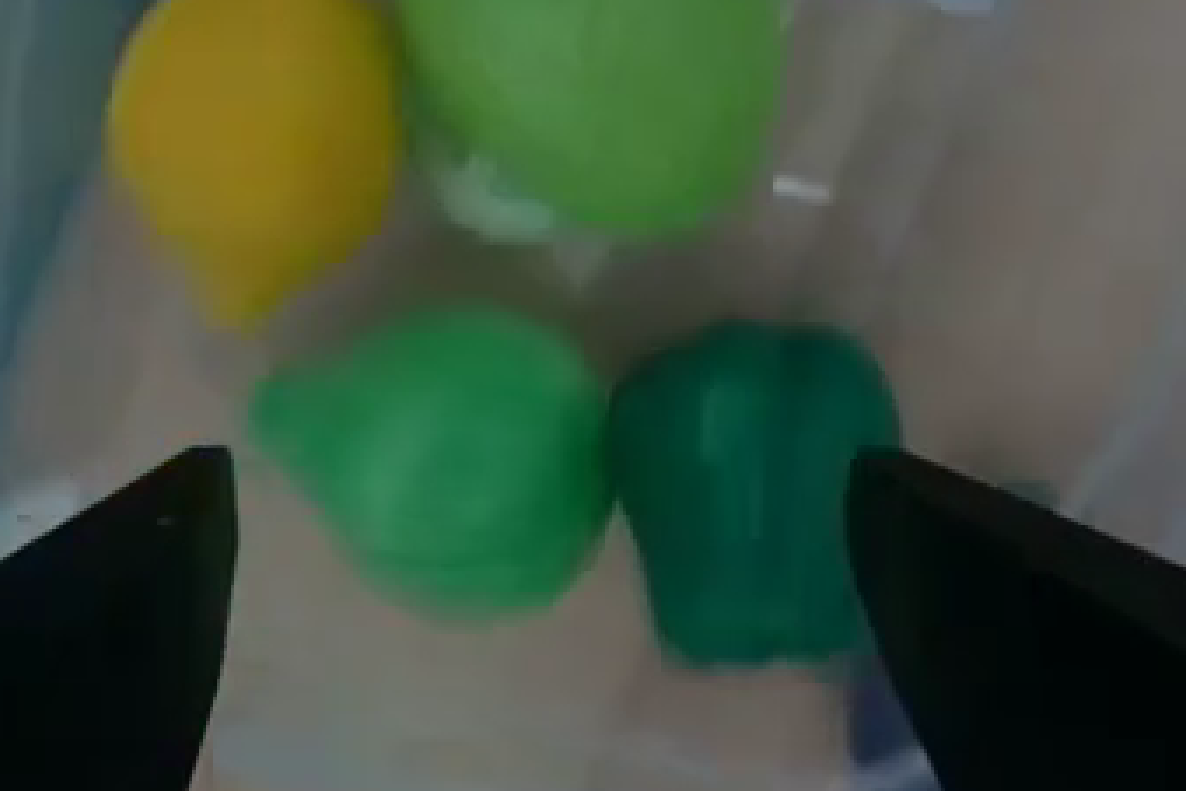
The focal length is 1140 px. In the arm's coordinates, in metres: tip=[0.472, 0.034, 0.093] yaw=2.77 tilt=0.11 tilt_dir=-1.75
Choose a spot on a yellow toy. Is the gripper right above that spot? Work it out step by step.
Yellow toy: pixel (253, 113)
Where the gripper would land: (523, 344)
Offset right in the picture ≈ -0.037 m
Offset up in the picture ≈ 0.034 m
Picture right, in the arm's axes = (cos(yaw), sin(yaw)) = (cos(2.77), sin(2.77)) = (-0.932, 0.363)
Picture up, in the arm's axes = (-sin(yaw), cos(yaw)) = (-0.363, -0.932)
Move = offset right × picture right + offset up × picture up = -0.037 × (-0.932, 0.363) + 0.034 × (-0.363, -0.932) = (0.022, -0.045) m
Goal = tip + move = (0.472, 0.034) + (0.022, -0.045) = (0.494, -0.011) m
Length of the move = √(0.022² + (-0.045)²) = 0.050 m
Lined up (within 0.02 m)? 0.050 ≥ 0.02, so no
